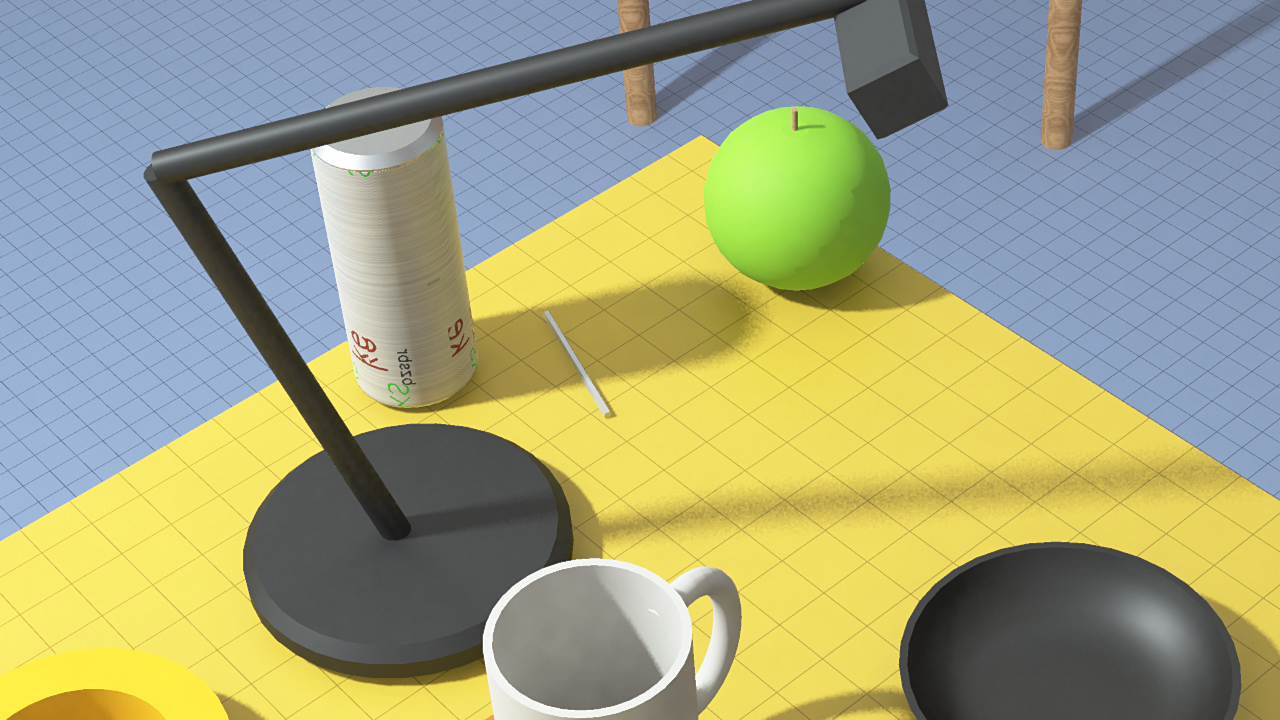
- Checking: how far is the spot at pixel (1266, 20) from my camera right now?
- The spot at pixel (1266, 20) sits about 224.5cm away.
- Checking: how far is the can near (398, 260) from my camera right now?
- The can near (398, 260) sits about 93.9cm away.
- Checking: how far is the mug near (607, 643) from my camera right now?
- The mug near (607, 643) sits about 81.6cm away.
